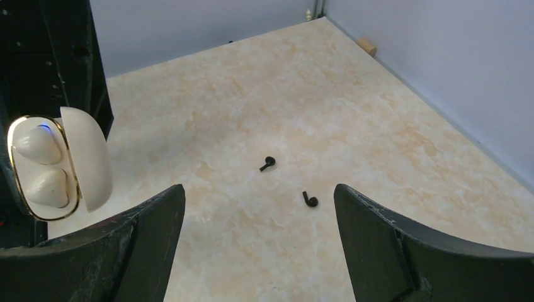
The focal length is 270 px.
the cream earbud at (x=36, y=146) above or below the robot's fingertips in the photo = above
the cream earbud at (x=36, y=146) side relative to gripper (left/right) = left
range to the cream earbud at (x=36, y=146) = 0.12m
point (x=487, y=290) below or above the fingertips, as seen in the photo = below
